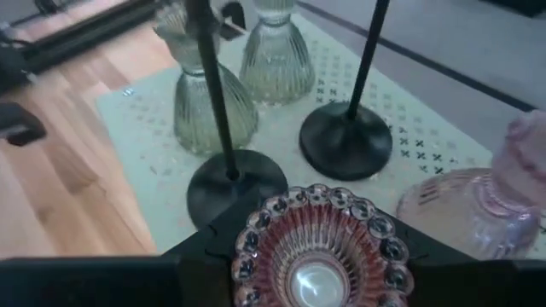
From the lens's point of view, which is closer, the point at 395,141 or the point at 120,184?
the point at 395,141

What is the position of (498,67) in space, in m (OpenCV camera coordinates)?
(1.198, -0.465, 1.466)

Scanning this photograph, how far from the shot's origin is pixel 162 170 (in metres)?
0.202

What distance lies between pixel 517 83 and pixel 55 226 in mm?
1899

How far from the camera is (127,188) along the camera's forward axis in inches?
14.55

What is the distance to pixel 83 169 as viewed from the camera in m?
0.389

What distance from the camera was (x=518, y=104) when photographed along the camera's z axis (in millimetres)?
1327

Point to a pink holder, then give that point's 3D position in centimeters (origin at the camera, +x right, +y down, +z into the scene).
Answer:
(320, 251), at (1.2, 2.5, 7.2)

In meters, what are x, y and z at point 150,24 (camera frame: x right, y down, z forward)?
(-0.261, -0.277, 0.584)

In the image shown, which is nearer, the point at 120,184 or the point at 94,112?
the point at 120,184

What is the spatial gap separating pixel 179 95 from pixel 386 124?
0.157 metres

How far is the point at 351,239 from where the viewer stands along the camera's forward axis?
0.072 metres

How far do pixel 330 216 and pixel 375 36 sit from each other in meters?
0.104

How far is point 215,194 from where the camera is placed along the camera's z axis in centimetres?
17.2

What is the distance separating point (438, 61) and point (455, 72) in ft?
0.366

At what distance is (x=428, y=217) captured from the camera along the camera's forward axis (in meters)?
0.156

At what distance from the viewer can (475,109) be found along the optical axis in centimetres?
131.6

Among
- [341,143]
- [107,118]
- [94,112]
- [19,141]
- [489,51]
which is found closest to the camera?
[341,143]
